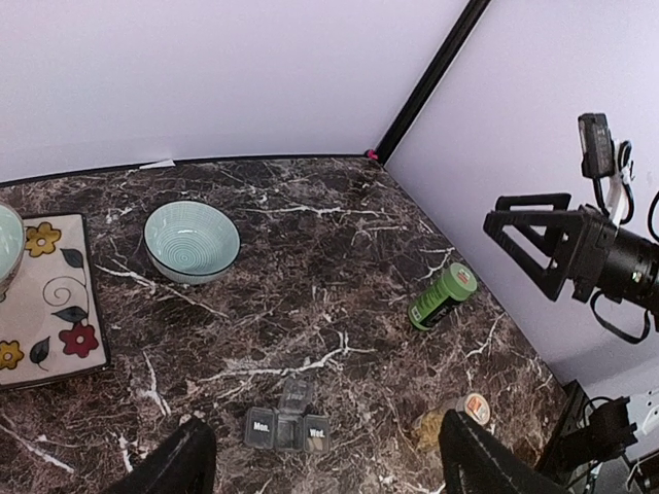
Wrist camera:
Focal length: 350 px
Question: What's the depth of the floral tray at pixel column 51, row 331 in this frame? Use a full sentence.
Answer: The floral tray appears at a camera distance of 27.4 centimetres.

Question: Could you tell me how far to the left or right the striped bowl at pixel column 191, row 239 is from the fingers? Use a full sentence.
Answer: The arm's lateral step to align the jaws with the striped bowl at pixel column 191, row 239 is 16.0 centimetres left.

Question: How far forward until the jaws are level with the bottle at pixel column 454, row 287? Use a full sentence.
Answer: Counting only the direction the gripper points, the bottle at pixel column 454, row 287 is ahead of the jaw tips by 32.6 centimetres.

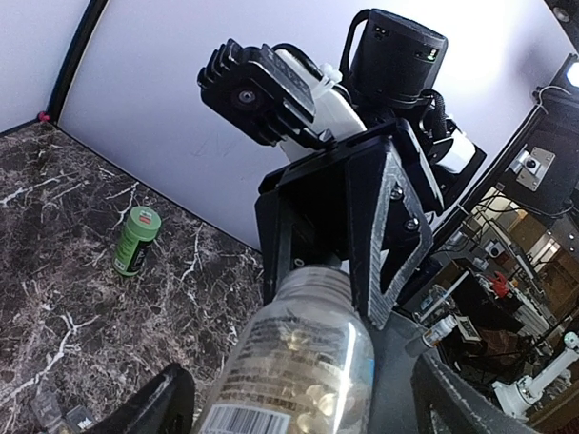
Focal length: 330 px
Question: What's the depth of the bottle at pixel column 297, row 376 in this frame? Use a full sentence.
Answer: The bottle at pixel column 297, row 376 appears at a camera distance of 8.5 centimetres.

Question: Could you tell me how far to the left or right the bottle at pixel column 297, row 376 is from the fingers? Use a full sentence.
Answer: The arm's lateral step to align the jaws with the bottle at pixel column 297, row 376 is 0.2 centimetres left.

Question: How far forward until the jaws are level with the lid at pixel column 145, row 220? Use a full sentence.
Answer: Counting only the direction the gripper points, the lid at pixel column 145, row 220 is ahead of the jaw tips by 32.3 centimetres.

